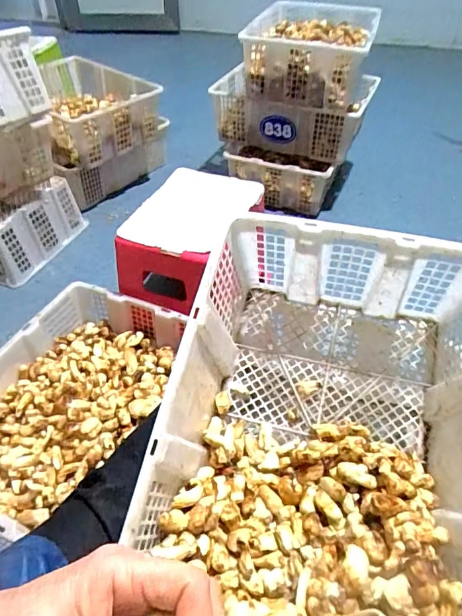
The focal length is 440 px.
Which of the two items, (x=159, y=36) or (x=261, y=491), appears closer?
(x=261, y=491)

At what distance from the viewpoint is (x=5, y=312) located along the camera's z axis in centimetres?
110.5

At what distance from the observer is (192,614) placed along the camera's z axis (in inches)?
7.64

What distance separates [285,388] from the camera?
0.634 meters

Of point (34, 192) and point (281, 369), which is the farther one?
point (34, 192)

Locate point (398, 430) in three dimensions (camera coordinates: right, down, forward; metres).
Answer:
(0.227, 0.167, 0.590)

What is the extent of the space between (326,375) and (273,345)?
0.295 ft

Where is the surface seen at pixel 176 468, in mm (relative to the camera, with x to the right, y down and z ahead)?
(-63, 184, 496)

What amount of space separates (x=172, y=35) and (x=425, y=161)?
1.504 m

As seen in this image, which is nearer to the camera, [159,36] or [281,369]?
[281,369]

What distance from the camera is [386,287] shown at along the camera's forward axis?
1.949 feet

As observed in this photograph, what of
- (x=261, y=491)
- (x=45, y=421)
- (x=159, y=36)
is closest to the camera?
(x=261, y=491)

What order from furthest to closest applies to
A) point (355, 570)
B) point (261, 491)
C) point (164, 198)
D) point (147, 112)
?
point (147, 112) > point (164, 198) > point (261, 491) > point (355, 570)

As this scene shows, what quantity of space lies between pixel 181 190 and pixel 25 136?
1.595 feet

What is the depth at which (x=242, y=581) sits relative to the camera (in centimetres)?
45.4

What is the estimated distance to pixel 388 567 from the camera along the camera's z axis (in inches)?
16.70

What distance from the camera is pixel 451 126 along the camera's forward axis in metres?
1.708

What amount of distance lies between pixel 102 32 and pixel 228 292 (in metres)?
2.121

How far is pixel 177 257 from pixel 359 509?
1.733 ft

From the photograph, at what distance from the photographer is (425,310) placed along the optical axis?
62.9 centimetres

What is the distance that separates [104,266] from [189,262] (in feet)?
1.539

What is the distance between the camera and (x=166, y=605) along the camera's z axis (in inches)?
7.83

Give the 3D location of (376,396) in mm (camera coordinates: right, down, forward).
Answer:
(206, 124, 612)
